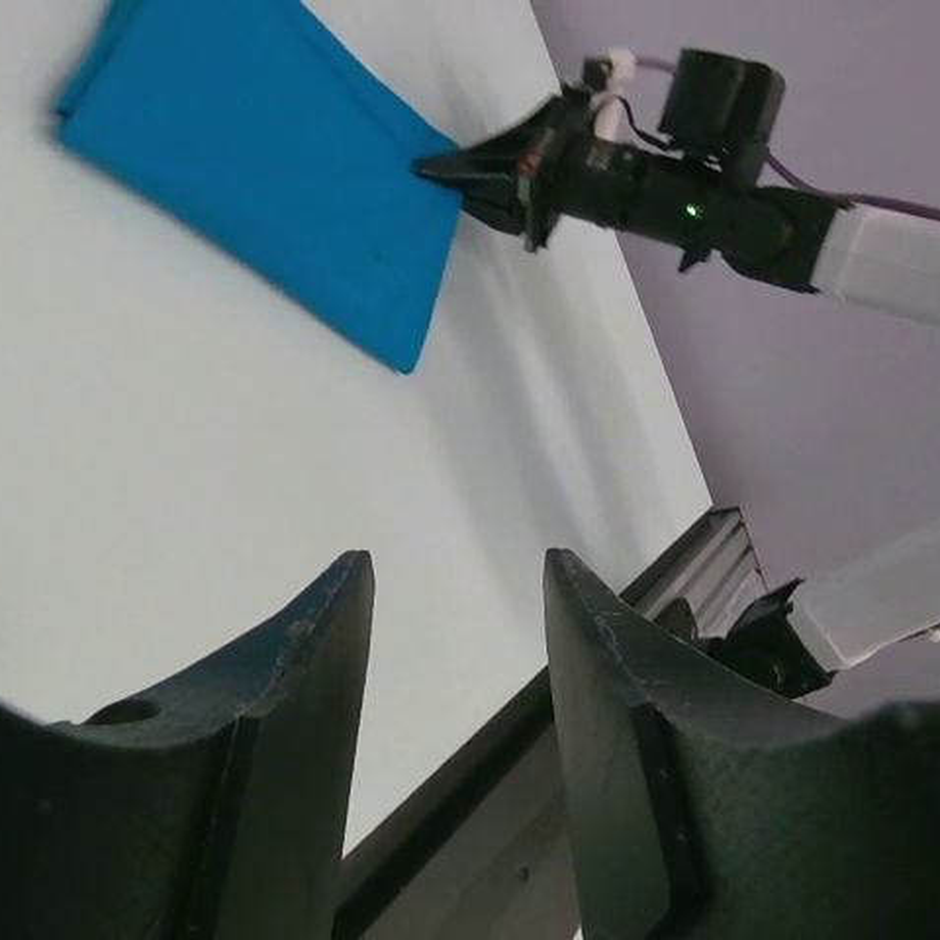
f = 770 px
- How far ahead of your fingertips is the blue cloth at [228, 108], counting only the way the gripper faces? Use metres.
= 0.356
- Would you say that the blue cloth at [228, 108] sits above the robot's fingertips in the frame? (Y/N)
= Y
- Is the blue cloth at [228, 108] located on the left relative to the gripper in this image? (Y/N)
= Y
